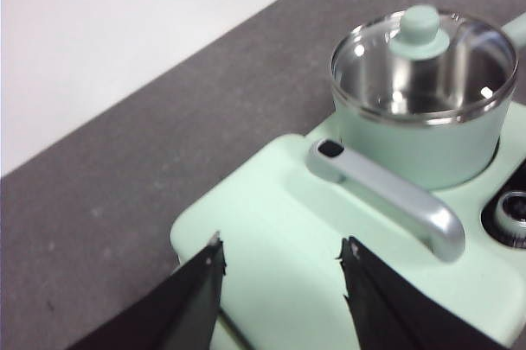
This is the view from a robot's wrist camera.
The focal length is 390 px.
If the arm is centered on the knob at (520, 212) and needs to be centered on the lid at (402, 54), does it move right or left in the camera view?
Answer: left
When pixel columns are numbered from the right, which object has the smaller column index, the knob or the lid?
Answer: the knob
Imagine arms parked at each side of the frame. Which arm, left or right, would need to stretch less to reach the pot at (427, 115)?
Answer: right
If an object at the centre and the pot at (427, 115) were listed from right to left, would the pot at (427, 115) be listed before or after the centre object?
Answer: before
